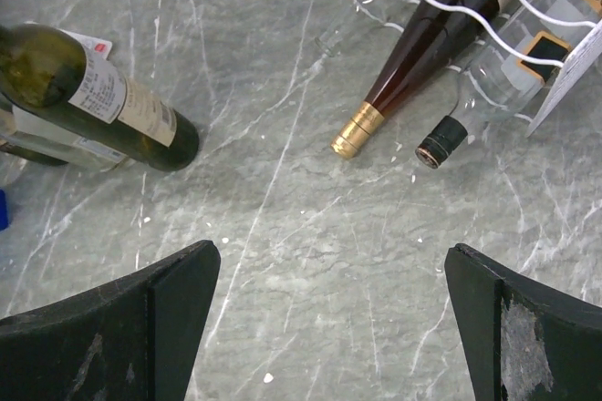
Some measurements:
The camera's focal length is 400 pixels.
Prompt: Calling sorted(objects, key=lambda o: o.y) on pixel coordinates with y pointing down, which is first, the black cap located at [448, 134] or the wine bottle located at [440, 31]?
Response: The wine bottle

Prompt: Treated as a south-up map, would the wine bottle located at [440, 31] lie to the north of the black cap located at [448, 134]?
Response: No

